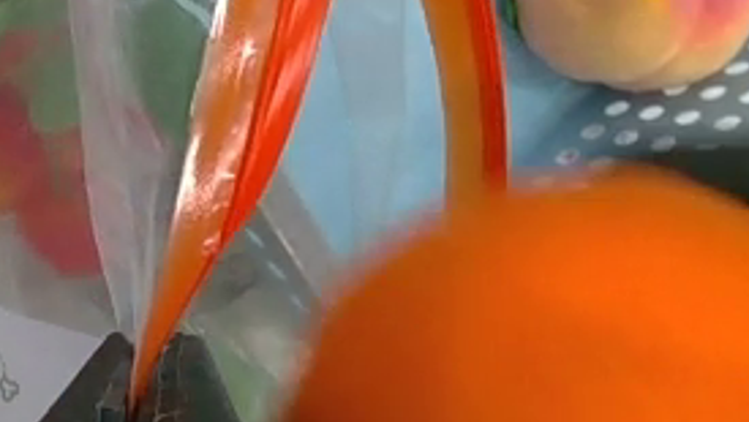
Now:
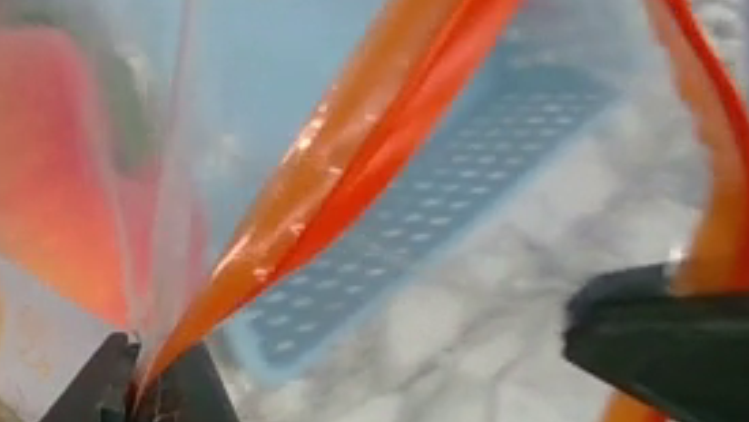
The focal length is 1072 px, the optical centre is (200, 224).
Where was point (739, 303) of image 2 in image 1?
moved
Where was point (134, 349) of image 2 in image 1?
on the gripper
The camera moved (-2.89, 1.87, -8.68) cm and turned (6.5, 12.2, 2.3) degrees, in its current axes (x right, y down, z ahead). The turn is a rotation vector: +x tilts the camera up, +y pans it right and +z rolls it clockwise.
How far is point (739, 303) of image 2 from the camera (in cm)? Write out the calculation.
Same point in image 1: it moved, so can't triangulate
Depth ≈ 19.0 cm
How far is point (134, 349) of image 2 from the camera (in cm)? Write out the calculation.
Same point in image 1: it moves with the camera, so can't triangulate
Depth ≈ 13.5 cm
